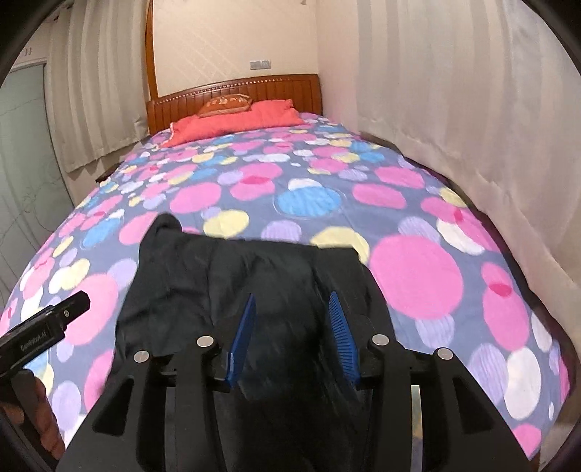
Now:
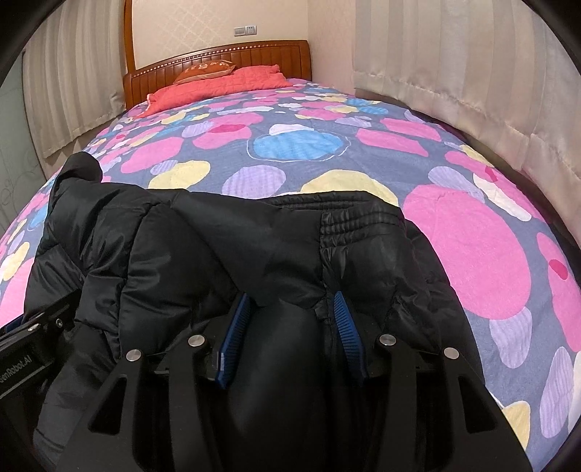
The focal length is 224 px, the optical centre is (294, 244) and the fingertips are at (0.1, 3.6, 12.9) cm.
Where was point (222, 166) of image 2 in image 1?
[257, 217]
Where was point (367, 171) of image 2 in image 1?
[354, 226]
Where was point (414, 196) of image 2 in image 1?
[380, 244]
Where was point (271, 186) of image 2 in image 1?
[292, 237]
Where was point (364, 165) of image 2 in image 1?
[353, 221]
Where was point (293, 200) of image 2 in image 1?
[304, 245]
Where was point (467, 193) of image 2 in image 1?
[425, 237]
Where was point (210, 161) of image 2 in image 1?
[247, 212]
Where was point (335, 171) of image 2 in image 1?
[332, 228]
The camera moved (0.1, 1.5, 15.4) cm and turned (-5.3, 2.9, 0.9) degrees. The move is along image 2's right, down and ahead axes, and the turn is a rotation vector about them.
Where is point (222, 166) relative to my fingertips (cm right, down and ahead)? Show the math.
Same point in image 1: (257, 217)
Lens distortion: too large to triangulate
Estimated depth ~ 28.6 cm
Right of the camera ~ -10.0 cm
Down from the camera ~ -10.8 cm
Offset = (right, down, depth) - fingertips = (-10.0, -10.8, 28.6) - (0.1, 3.6, 12.9) = (-10.1, -14.4, 15.7) cm
Would the fingertips close on that exact spot? no
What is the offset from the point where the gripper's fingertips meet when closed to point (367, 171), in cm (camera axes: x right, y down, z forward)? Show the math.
Same point in image 1: (354, 226)
Lens distortion: too large to triangulate
Estimated depth ~ 24.6 cm
Right of the camera ~ 8.7 cm
Down from the camera ~ -8.7 cm
Offset = (right, down, depth) - fingertips = (8.7, -8.7, 24.6) - (0.1, 3.6, 12.9) = (8.6, -12.3, 11.7) cm
Would the fingertips close on that exact spot? no
